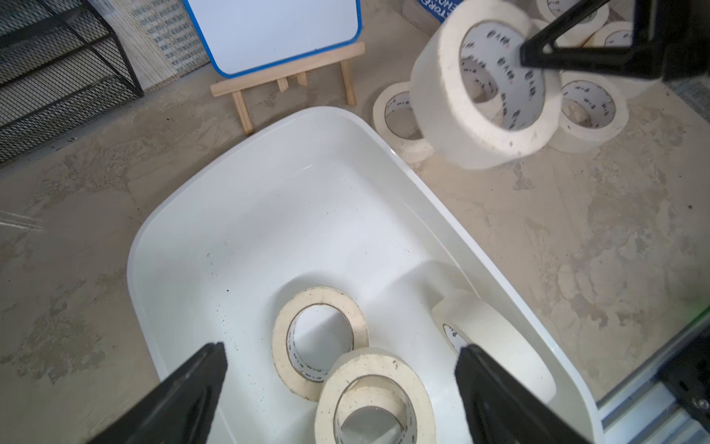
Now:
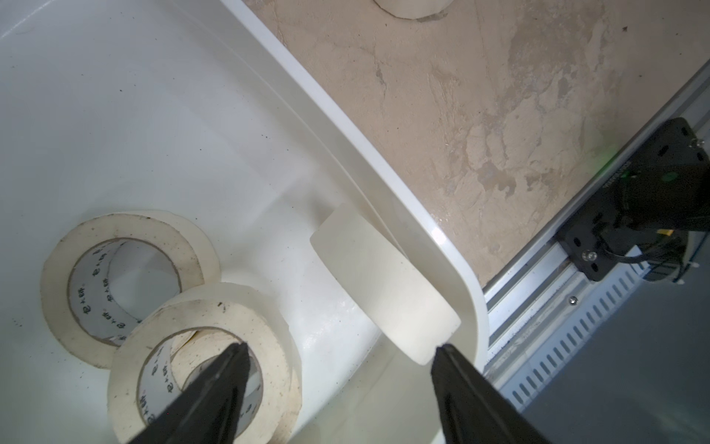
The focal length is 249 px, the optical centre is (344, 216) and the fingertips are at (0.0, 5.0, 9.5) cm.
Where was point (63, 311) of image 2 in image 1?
[282, 344]
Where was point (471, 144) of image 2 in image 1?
[562, 278]
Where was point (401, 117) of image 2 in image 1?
[503, 250]
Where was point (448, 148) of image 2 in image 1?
[542, 278]
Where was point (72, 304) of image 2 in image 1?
[287, 341]
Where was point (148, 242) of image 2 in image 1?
[339, 309]
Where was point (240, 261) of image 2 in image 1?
[380, 336]
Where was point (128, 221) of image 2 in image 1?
[330, 293]
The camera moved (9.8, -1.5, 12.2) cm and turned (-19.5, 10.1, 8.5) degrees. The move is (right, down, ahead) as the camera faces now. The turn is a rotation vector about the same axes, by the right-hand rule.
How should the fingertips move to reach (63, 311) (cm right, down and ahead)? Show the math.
Match in image 1: (282, 344)
Lens distortion: small
Without the rotation = (282, 344) rotated by (19.5, -10.1, -8.5) degrees = (255, 264)
Shift in x = 255 - 63 = 192 px
Pixels from centre = 255 - 344 = -89 px
Depth = (focal length * move right - pixels from centre * move ahead) / shift = (249 * 9.8 - (-89) * 12.2) / 192 = (2440.2 - (-1085.8)) / 192 = 3526 / 192 = 18.4 cm
Right of the camera ≈ -20.9 cm
Down from the camera ≈ 6.7 cm
From the fingertips = (right, down, depth) - fingertips = (-20.9, 6.7, 18.4) - (0.0, 5.0, 9.5) = (-20.9, 1.7, 8.9) cm
If I closed now, would that point be between the fingertips? no
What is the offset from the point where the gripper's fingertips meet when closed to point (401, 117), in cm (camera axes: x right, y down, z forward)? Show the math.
Match in image 1: (503, 250)
Lens distortion: small
Without the rotation = (503, 250) rotated by (19.5, -10.1, -8.5) degrees = (447, 146)
Shift in x = 447 - 401 = 46 px
Pixels from centre = 447 - 344 = 103 px
Depth = (focal length * move right - pixels from centre * move ahead) / shift = (249 * 9.8 - 103 * 12.2) / 46 = (2440.2 - 1256.6) / 46 = 1183.6 / 46 = 25.7 cm
Right of the camera ≈ 5.8 cm
Down from the camera ≈ -9.5 cm
From the fingertips = (right, down, depth) - fingertips = (5.8, -9.5, 25.7) - (0.0, 5.0, 9.5) = (5.8, -14.5, 16.2) cm
If I closed now, would that point be between the fingertips? no
